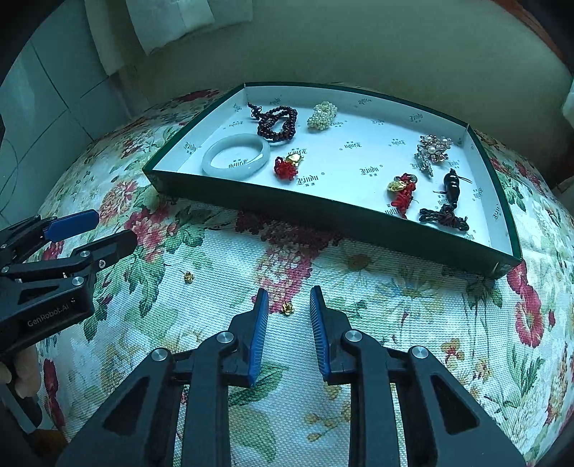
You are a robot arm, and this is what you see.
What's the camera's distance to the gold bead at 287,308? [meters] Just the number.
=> 0.130
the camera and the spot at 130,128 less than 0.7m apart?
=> Yep
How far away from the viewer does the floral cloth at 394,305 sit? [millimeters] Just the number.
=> 125
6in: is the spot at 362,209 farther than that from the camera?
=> Nope
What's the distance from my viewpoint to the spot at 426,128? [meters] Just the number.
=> 0.224
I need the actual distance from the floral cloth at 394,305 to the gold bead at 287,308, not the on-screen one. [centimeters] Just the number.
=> 6.9
